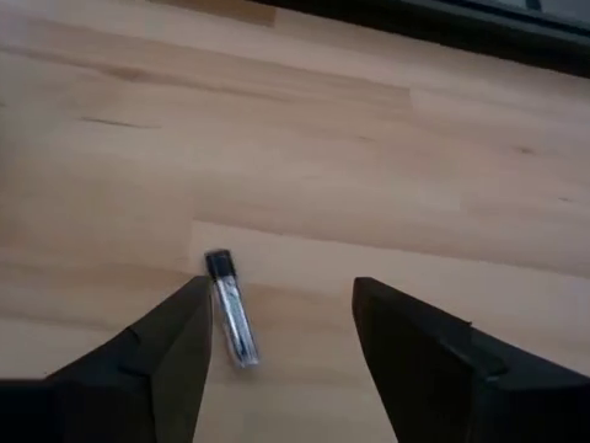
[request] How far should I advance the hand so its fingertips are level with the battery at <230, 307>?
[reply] about 3.3 cm
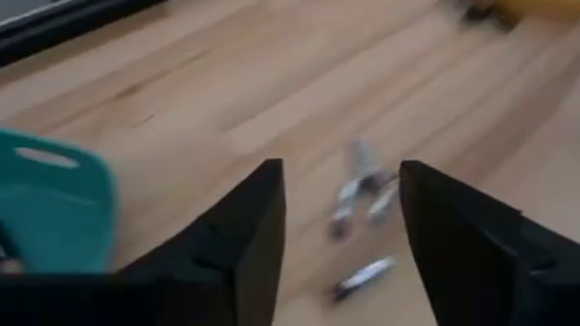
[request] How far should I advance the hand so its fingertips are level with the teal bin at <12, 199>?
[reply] about 13.8 cm
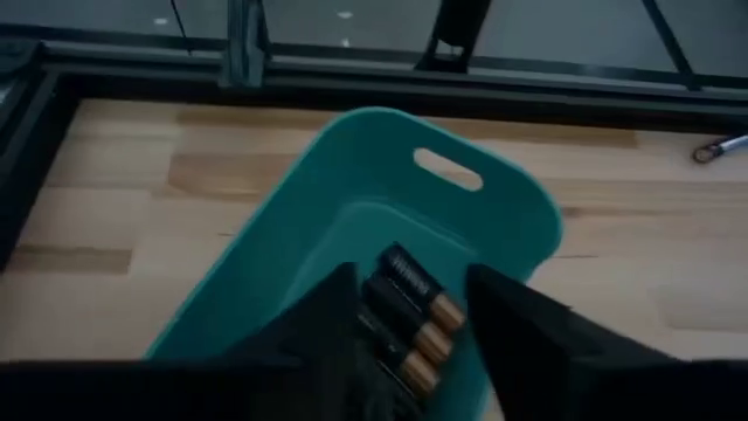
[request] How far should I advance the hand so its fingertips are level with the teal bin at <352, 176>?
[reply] about 8.4 cm
